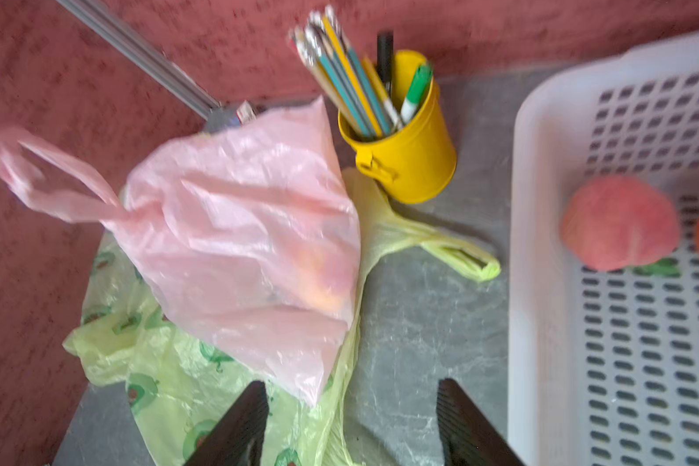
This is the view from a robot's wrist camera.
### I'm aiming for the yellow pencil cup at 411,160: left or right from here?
Right

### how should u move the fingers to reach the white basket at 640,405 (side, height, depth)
20.4 centimeters right, 10.6 centimeters down and 7.3 centimeters forward

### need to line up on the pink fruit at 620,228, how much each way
18.0 centimeters right and 0.2 centimeters up

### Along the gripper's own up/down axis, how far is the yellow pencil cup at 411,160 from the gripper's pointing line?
1.8 centimeters up

